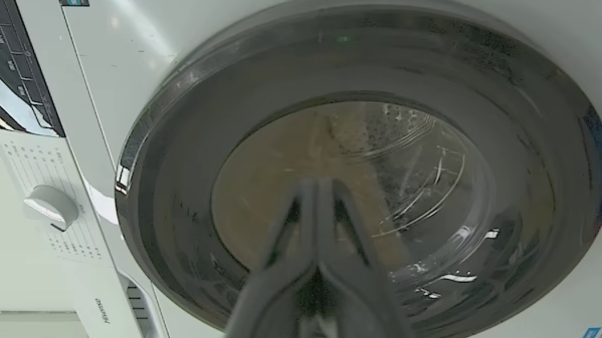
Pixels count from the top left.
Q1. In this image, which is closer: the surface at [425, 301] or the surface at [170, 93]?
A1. The surface at [170, 93].

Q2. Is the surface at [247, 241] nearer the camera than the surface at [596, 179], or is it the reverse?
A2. The surface at [596, 179].

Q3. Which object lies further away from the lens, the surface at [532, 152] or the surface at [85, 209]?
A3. The surface at [85, 209].

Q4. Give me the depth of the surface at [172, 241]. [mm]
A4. Roughly 521 millimeters.

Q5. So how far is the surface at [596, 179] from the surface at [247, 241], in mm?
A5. Roughly 365 millimeters.

